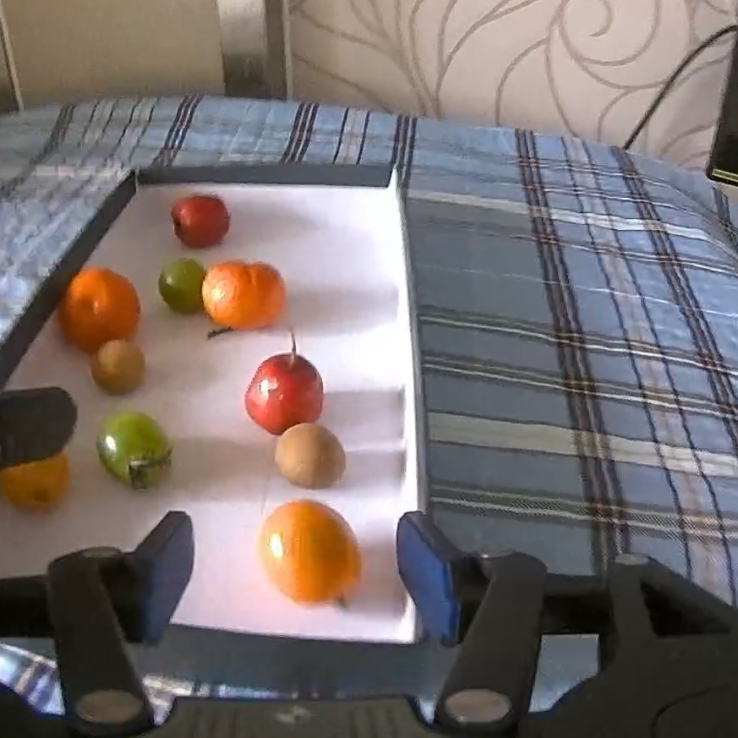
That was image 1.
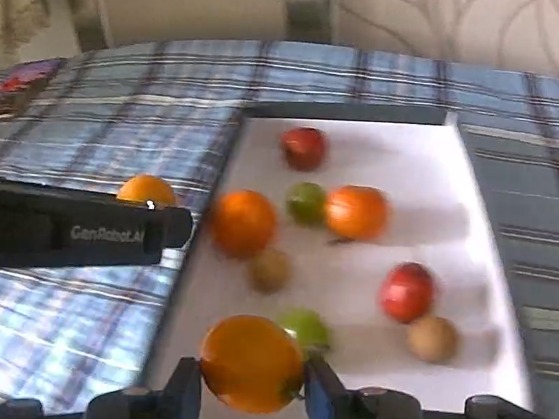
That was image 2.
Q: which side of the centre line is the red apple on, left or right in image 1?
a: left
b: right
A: a
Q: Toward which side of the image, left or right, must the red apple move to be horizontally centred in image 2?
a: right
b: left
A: b
